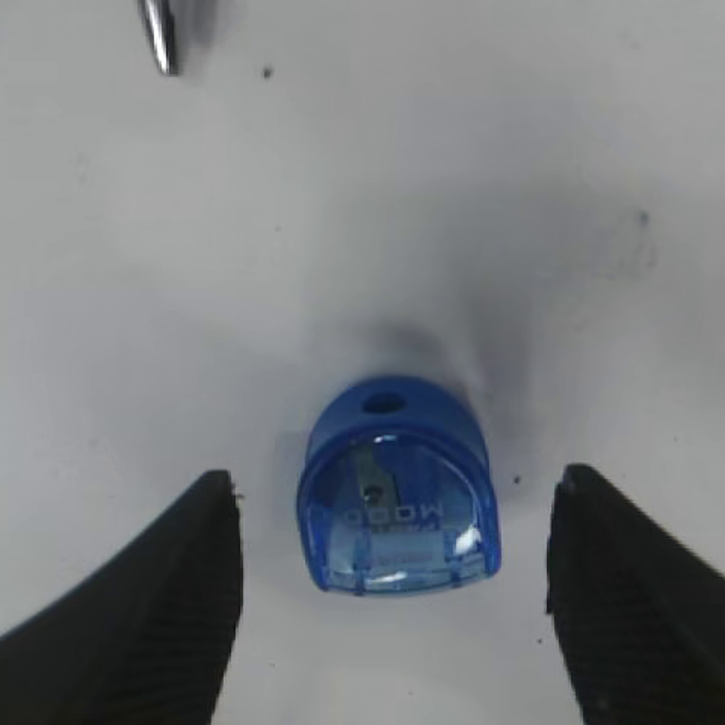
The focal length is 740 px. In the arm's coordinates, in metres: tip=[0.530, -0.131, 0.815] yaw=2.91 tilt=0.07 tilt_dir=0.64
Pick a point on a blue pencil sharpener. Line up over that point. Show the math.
Blue pencil sharpener: at (397, 502)
Where the gripper would land: (393, 462)
Gap right in the image ≈ 0.001 m
Gap up in the image ≈ -0.008 m
Image right, in the arm's axes = (cos(yaw), sin(yaw)) = (cos(2.91), sin(2.91)) = (-0.973, 0.230)
Image up, in the arm's axes = (-sin(yaw), cos(yaw)) = (-0.230, -0.973)
Move = gap right · image right + gap up · image up = 0.001 · (-0.973, 0.230) + (-0.008) · (-0.230, -0.973) = (0.001, 0.008) m
Goal = tip + move = (0.530, -0.131) + (0.001, 0.008) = (0.531, -0.123) m
Length of the move = √(0.001² + 0.008²) = 0.008 m
Lined up before moving (within 0.02 m)? 0.008 < 0.02, so yes
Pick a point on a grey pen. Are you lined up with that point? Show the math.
Grey pen: at (162, 46)
Where the gripper would land: (393, 462)
Gap right in the image ≈ -0.035 m
Gap up in the image ≈ 0.065 m
Image right, in the arm's axes = (cos(yaw), sin(yaw)) = (cos(2.91), sin(2.91)) = (-0.973, 0.230)
Image up, in the arm's axes = (-sin(yaw), cos(yaw)) = (-0.230, -0.973)
Move = gap right · image right + gap up · image up = -0.035 · (-0.973, 0.230) + 0.065 · (-0.230, -0.973) = (0.019, -0.071) m
Goal = tip + move = (0.530, -0.131) + (0.019, -0.071) = (0.549, -0.202) m
Length of the move = √(0.019² + (-0.071)²) = 0.073 m
Lined up (within 0.02 m)? 0.073 ≥ 0.02, so no
